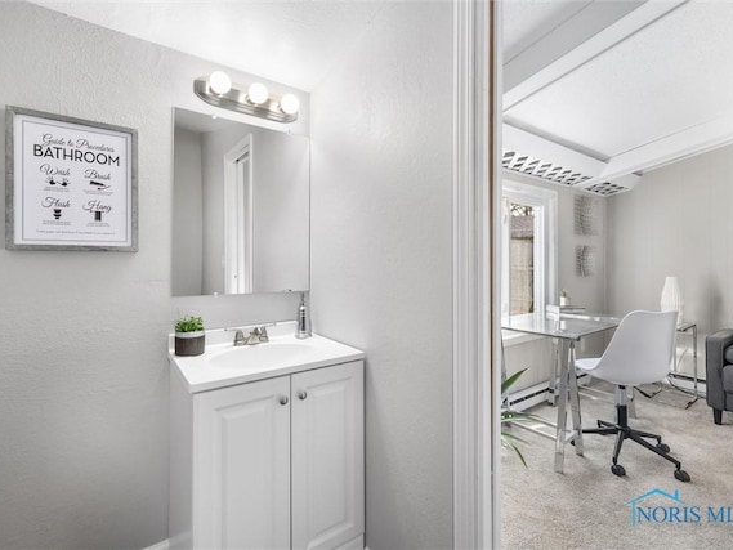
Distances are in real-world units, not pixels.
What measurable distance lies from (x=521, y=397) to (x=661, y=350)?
100 centimetres

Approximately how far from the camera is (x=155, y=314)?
136cm

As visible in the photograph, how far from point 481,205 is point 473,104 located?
0.95 ft

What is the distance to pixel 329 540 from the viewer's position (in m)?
1.21

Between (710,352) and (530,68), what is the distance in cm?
173

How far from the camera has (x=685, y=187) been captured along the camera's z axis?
1.47 m

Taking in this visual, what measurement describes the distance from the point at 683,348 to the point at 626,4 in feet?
6.02

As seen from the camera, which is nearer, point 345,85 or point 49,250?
point 49,250

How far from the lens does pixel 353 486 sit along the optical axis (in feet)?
4.21

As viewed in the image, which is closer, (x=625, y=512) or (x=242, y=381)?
(x=242, y=381)

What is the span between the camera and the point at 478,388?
0.91 meters

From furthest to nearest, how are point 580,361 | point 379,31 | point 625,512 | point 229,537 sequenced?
point 580,361 > point 625,512 > point 379,31 > point 229,537

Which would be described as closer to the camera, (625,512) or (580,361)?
(625,512)

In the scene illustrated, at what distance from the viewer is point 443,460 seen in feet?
3.28

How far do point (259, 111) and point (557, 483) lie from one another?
2492mm

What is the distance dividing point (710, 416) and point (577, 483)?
2.90 ft

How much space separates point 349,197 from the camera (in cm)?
141

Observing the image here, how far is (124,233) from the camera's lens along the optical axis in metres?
1.28

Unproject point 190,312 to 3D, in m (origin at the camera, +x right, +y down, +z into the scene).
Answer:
(-0.83, 0.17, 1.45)

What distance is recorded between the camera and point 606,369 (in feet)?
6.39

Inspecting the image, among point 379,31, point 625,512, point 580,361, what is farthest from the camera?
point 580,361

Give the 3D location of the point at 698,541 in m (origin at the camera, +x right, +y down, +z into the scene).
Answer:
(1.30, 1.05, 1.29)

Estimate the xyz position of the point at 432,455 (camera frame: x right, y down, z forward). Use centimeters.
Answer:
(21, 58, 104)
